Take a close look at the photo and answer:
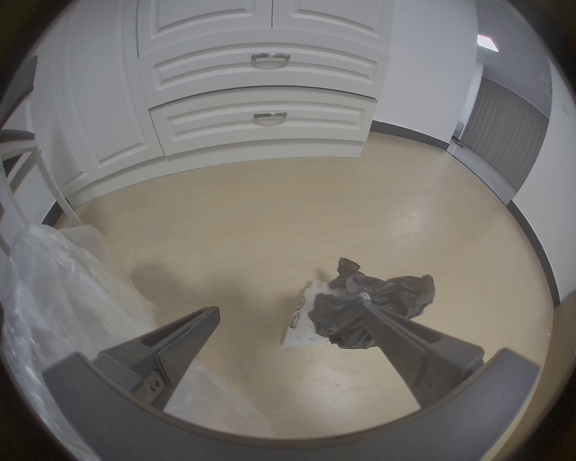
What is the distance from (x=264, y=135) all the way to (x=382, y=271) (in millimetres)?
540

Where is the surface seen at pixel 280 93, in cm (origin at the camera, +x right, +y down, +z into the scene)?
(-2.3, -42.7, 38.7)

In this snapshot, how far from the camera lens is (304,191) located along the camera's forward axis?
0.444m

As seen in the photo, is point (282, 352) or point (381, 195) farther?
point (381, 195)

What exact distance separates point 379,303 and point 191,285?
0.983 ft

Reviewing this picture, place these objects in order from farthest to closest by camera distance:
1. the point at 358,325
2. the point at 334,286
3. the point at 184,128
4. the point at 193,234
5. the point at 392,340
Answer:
the point at 184,128
the point at 193,234
the point at 334,286
the point at 358,325
the point at 392,340

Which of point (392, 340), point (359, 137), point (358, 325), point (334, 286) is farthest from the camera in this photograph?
point (359, 137)

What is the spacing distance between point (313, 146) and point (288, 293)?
541 millimetres

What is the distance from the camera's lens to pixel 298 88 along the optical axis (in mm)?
381

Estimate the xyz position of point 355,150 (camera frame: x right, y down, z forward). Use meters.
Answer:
(0.292, -0.348, 0.598)

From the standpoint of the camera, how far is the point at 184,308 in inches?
8.92

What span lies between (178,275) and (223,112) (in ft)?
1.587

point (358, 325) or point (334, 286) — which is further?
point (334, 286)

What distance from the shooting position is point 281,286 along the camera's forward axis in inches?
10.46

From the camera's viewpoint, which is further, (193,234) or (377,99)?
(377,99)

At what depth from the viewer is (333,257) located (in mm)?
307

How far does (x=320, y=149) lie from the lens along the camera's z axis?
1.894 feet

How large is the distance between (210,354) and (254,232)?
24.9cm

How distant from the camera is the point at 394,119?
953mm

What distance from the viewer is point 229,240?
1.065 feet

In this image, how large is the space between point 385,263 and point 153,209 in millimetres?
647

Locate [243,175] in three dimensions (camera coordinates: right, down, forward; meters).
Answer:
(-0.149, -0.185, 0.495)

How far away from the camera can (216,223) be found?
13.99 inches
